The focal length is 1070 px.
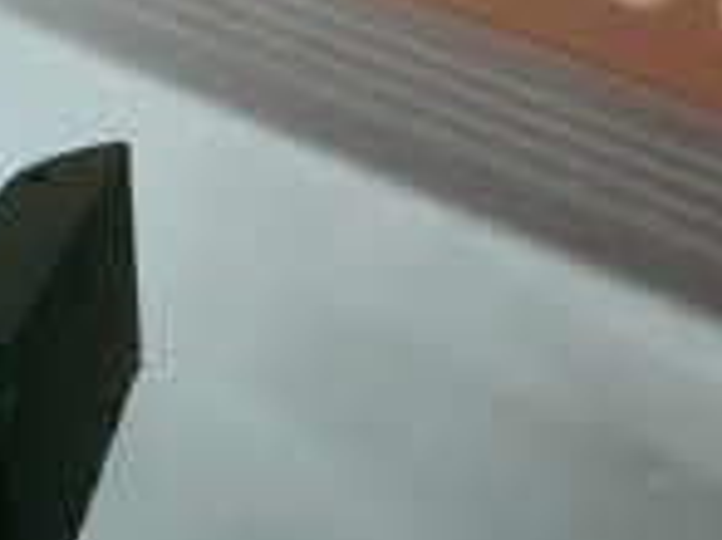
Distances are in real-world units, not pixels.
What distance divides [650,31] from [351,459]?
6.4 cm

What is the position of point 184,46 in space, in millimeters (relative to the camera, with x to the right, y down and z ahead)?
(-26, -33, 156)

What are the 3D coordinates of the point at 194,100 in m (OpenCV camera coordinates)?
(-0.024, -0.024, 0.151)

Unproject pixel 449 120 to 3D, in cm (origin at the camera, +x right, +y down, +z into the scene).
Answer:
(1.2, -2.1, 14.7)

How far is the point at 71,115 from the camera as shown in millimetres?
151

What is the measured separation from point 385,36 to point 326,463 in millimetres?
63

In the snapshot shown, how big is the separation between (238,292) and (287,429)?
0.02 metres

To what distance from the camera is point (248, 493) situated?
126mm

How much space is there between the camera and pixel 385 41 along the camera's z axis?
6.06 inches

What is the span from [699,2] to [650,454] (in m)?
0.05

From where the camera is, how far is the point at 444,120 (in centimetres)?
14.7

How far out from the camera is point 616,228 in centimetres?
13.8

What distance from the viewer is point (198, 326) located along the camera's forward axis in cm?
13.6

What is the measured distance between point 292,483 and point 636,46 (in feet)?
0.23

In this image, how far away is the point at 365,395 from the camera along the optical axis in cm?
13.0

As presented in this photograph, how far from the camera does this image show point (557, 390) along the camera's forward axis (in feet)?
0.42

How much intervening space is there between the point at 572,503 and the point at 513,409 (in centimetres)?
1.2

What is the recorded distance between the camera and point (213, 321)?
0.14 metres
